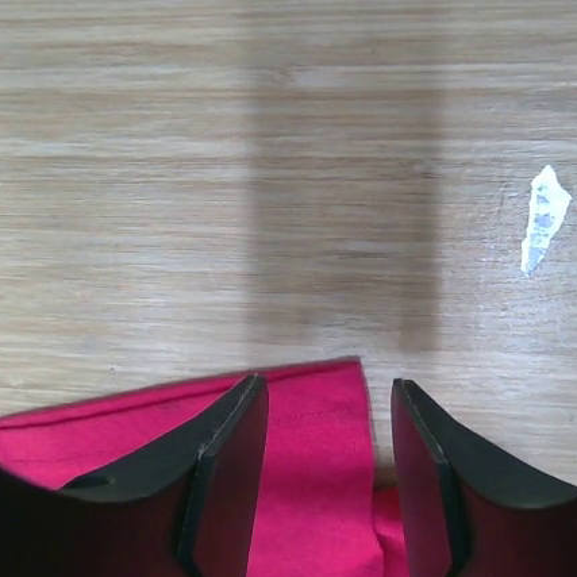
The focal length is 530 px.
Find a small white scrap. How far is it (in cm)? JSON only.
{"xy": [547, 203], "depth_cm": 13.9}
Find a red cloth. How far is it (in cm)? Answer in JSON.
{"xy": [326, 573], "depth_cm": 18.8}
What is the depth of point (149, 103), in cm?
14.0
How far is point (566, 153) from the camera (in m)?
0.134
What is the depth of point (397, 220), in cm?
14.6
